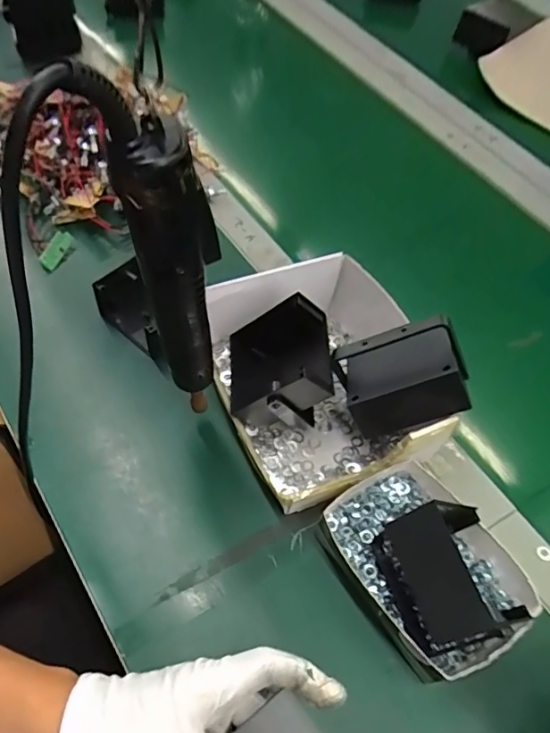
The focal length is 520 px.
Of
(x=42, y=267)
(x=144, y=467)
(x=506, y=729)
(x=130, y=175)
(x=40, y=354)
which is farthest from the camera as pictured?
(x=42, y=267)

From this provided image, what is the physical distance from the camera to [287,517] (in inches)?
16.46

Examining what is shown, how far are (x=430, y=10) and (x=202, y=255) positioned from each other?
36.22 inches

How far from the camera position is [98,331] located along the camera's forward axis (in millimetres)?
520

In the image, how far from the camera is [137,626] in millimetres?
349

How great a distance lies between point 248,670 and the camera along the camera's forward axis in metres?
0.26

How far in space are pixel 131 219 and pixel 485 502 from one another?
0.37 m

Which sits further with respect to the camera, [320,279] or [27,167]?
[27,167]

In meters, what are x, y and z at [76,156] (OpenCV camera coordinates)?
(-0.225, -0.221, 0.597)

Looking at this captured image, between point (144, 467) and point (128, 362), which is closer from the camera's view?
point (144, 467)

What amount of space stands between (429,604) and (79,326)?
16.14 inches

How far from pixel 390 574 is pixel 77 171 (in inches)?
21.00

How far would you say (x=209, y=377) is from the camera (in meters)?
0.39

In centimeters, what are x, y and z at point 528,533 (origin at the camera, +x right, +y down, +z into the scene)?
(20.8, 14.6, 43.7)

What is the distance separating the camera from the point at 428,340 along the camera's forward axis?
1.309 ft

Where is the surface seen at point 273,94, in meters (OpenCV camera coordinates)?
(-0.019, -0.567, 1.259)

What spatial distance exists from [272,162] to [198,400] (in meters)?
1.13

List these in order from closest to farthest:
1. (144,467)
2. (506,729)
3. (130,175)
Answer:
1. (130,175)
2. (506,729)
3. (144,467)

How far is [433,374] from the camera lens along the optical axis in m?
0.40

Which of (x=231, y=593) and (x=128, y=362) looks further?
(x=128, y=362)

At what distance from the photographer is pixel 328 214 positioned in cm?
110.8

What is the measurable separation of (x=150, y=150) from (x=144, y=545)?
11.25 inches

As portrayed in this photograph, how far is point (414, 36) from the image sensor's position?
104.5cm
